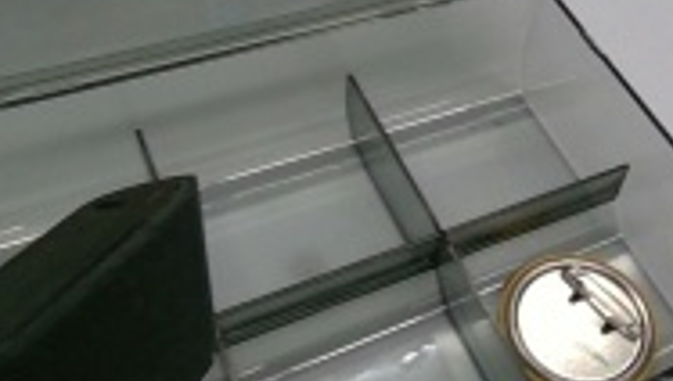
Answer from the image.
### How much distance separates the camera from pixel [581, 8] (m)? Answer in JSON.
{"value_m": 0.284}

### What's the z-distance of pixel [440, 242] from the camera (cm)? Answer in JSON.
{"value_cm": 19.7}

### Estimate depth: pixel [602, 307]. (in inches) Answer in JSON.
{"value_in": 8.2}

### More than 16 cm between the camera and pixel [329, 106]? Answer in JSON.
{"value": true}

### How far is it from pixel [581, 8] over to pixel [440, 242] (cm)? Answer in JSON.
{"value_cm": 13.6}

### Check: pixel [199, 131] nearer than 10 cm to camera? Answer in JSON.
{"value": false}

